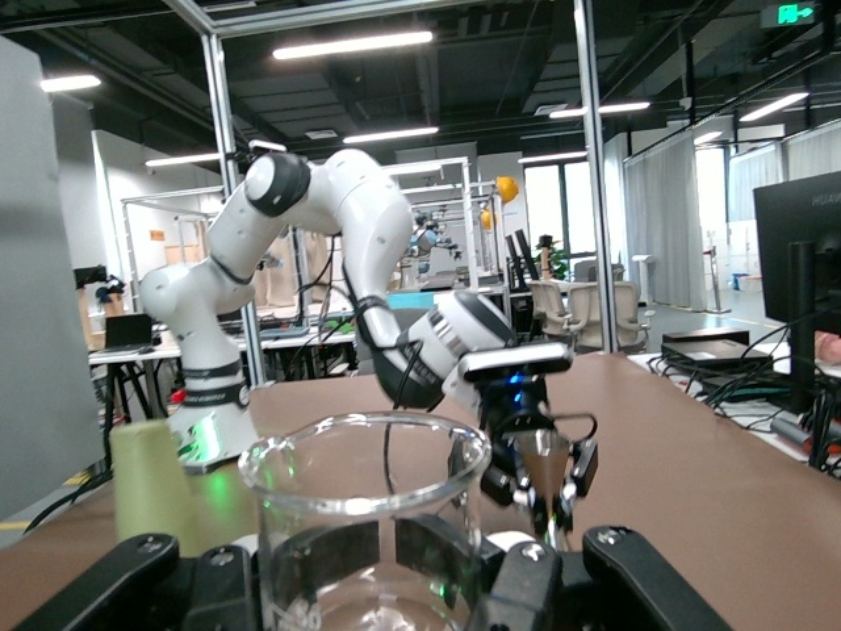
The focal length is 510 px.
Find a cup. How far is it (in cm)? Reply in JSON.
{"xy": [369, 533], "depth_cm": 9.9}
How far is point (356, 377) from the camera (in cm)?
165.7
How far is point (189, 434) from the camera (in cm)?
97.5
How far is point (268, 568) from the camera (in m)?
0.106
